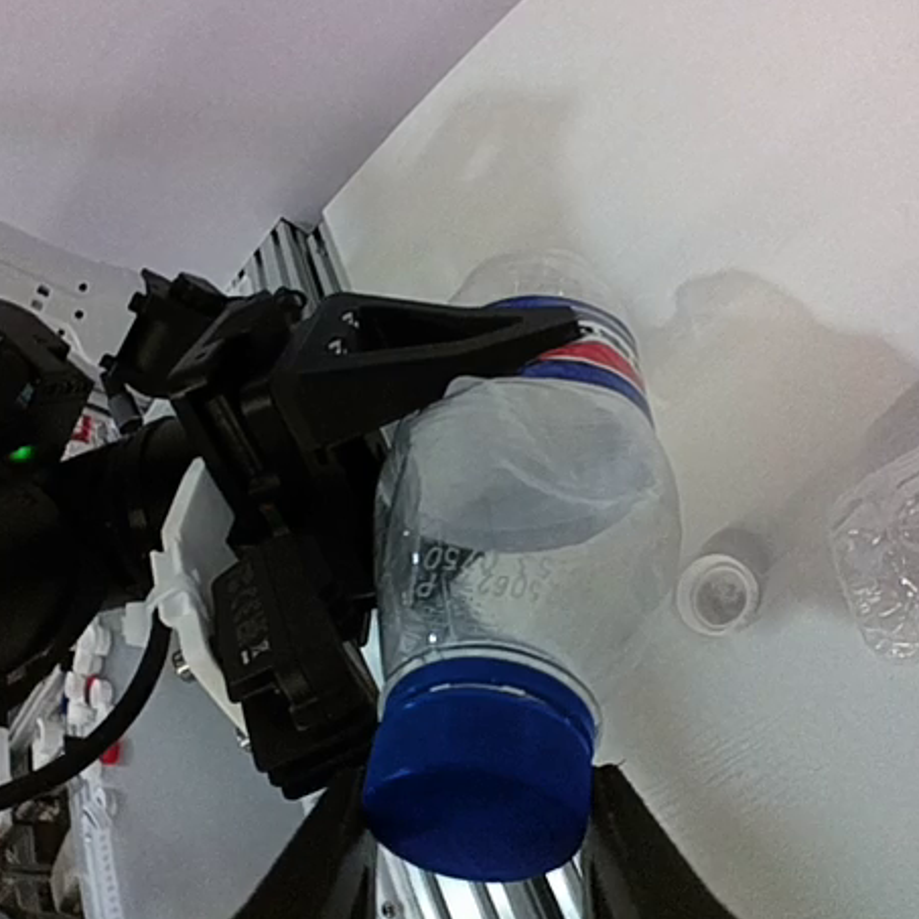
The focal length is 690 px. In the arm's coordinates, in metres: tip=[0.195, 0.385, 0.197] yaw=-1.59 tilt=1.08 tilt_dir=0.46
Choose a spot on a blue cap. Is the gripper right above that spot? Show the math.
Blue cap: at (485, 741)
Going straight down, the gripper lands at: (475, 800)
Offset right in the picture ≈ 0.015 m
Offset up in the picture ≈ 0.008 m
Picture right, in the arm's axes = (cos(yaw), sin(yaw)) = (cos(-1.59), sin(-1.59)) = (-0.019, -1.000)
Picture up, in the arm's axes = (-sin(yaw), cos(yaw)) = (1.000, -0.019)
Move = offset right × picture right + offset up × picture up = 0.015 × (-0.019, -1.000) + 0.008 × (1.000, -0.019) = (0.008, -0.015) m
Goal = tip + move = (0.195, 0.385) + (0.008, -0.015) = (0.203, 0.370) m
Distance to move = √(0.008² + (-0.015)²) = 0.017 m
Lined up (within 0.02 m)? 0.017 < 0.02, so yes
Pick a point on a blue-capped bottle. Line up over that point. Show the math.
Blue-capped bottle: at (530, 518)
Going straight down, the gripper lands at: (475, 800)
Offset right in the picture ≈ -0.001 m
Offset up in the picture ≈ 0.051 m
Picture right, in the arm's axes = (cos(yaw), sin(yaw)) = (cos(-1.59), sin(-1.59)) = (-0.019, -1.000)
Picture up, in the arm's axes = (-sin(yaw), cos(yaw)) = (1.000, -0.019)
Move = offset right × picture right + offset up × picture up = -0.001 × (-0.019, -1.000) + 0.051 × (1.000, -0.019) = (0.051, 0.000) m
Goal = tip + move = (0.195, 0.385) + (0.051, 0.000) = (0.246, 0.385) m
Distance to move = √(0.051² + 0.000²) = 0.051 m
Lined up already (within 0.02 m)? 0.051 ≥ 0.02, so no
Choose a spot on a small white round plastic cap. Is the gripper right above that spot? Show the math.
Small white round plastic cap: at (719, 593)
Going straight down, the gripper lands at: (475, 800)
Offset right in the picture ≈ -0.028 m (measured parallel to the ground, though from here the point appears right of the landing spot)
Offset up in the picture ≈ 0.068 m
Picture right, in the arm's axes = (cos(yaw), sin(yaw)) = (cos(-1.59), sin(-1.59)) = (-0.019, -1.000)
Picture up, in the arm's axes = (-sin(yaw), cos(yaw)) = (1.000, -0.019)
Move = offset right × picture right + offset up × picture up = -0.028 × (-0.019, -1.000) + 0.068 × (1.000, -0.019) = (0.069, 0.027) m
Goal = tip + move = (0.195, 0.385) + (0.069, 0.027) = (0.264, 0.412) m
Distance to move = √(0.069² + 0.027²) = 0.074 m
Lined up (within 0.02 m)? 0.074 ≥ 0.02, so no
